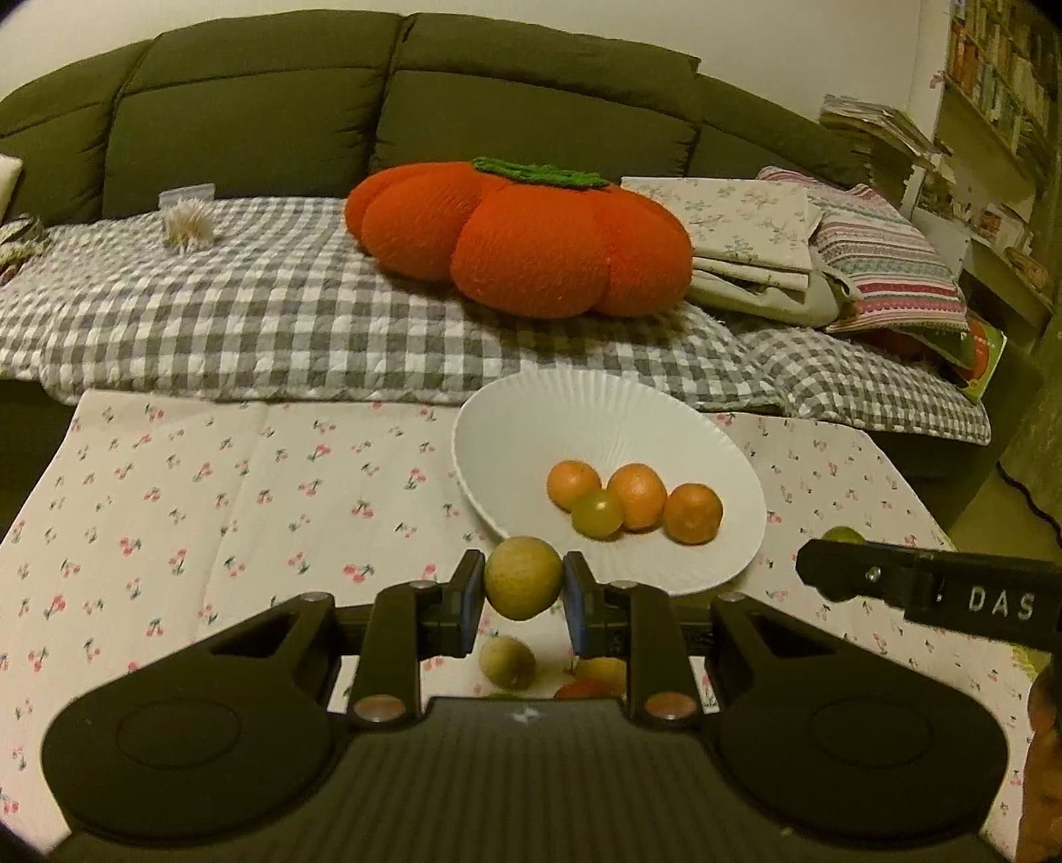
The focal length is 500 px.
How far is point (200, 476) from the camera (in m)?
0.287
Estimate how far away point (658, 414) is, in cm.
38.3
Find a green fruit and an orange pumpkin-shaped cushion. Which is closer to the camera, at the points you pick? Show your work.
Green fruit: at (522, 576), depth ≈ 13.9 cm
Orange pumpkin-shaped cushion: at (529, 241), depth ≈ 36.6 cm
Comparison: 13.9 < 36.6
Closer: green fruit
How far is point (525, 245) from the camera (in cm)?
36.5
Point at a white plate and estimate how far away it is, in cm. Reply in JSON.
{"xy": [529, 421], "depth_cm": 35.7}
